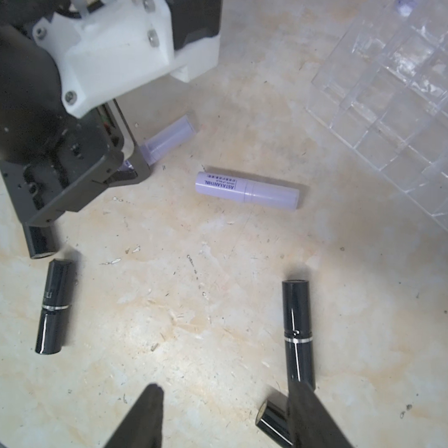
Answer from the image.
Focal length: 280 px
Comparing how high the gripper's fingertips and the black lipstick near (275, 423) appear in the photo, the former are higher.
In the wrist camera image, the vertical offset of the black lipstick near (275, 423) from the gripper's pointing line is 0.120 metres down.
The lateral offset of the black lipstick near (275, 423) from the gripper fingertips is 0.035 metres to the right.
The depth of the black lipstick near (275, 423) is 0.203 metres.
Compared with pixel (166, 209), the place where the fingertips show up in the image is lower.
